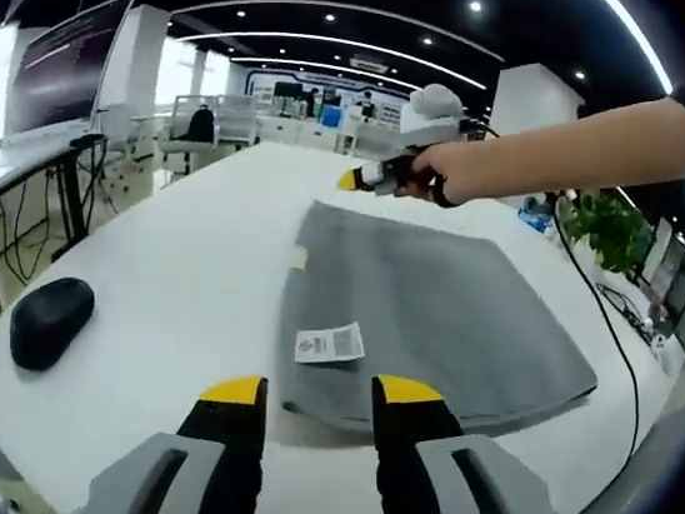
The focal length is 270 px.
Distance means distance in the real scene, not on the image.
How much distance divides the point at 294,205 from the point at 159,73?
4752 mm

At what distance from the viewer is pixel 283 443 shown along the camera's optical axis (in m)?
0.121

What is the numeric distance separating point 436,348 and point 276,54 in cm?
645.2

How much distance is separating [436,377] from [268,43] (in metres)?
6.616

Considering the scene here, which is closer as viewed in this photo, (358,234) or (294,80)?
(358,234)

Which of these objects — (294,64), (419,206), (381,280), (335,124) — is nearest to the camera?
(381,280)

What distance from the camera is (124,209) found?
1.698m

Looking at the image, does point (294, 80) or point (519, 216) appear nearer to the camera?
point (519, 216)

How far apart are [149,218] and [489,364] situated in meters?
0.440

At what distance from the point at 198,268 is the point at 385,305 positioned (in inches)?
7.42

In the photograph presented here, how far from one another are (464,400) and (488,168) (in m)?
0.194

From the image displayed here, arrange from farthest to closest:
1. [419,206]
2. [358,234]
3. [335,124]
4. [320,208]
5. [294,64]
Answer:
[294,64]
[335,124]
[419,206]
[320,208]
[358,234]

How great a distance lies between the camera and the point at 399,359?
0.646 ft

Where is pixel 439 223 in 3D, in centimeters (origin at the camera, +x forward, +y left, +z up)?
(53.2, -20.5, 7.1)

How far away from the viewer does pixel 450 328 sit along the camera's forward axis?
0.795 feet

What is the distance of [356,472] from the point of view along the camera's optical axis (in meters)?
0.113

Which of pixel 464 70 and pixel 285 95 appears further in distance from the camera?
pixel 285 95

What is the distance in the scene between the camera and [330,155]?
37.61 inches

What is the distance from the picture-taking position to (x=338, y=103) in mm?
5111

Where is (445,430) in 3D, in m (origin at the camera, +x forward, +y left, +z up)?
(0.067, -0.034, -0.055)

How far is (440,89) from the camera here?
235 millimetres

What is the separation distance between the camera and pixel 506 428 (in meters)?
0.145

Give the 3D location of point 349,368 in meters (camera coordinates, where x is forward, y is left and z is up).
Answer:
(0.180, -0.005, -0.080)
